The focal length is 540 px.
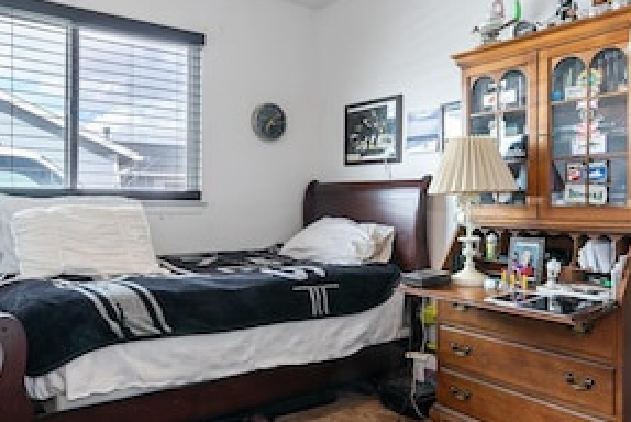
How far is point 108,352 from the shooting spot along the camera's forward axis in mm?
2099

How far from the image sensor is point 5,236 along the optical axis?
2.82 m

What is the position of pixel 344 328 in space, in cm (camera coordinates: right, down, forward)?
(14, 60, 280)

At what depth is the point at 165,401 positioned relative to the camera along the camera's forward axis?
7.50 ft

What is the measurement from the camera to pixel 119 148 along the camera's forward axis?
3426 mm

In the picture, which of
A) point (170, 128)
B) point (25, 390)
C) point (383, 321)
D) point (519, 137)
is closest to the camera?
point (25, 390)

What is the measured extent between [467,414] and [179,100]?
2.62 meters

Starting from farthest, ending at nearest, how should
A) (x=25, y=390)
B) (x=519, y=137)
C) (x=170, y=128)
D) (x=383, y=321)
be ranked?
(x=170, y=128) → (x=383, y=321) → (x=519, y=137) → (x=25, y=390)

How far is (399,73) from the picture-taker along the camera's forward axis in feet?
11.6

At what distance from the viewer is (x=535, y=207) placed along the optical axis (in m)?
2.46

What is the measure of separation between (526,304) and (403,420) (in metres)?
1.04

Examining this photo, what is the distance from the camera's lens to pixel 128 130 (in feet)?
11.4

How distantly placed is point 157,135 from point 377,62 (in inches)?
62.0

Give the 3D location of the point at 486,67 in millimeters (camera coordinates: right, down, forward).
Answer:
(821, -702, 2655)

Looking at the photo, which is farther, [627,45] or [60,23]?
[60,23]

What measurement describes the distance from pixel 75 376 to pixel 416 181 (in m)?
2.15

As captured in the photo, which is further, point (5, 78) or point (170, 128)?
point (170, 128)

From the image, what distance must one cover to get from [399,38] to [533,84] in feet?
4.25

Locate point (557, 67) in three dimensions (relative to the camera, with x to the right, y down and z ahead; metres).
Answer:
(1.04, -0.63, 2.39)

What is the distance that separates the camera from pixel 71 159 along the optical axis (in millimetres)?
3234

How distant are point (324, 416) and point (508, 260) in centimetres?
121

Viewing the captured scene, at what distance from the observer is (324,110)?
4187 mm

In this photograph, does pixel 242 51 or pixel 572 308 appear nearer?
pixel 572 308
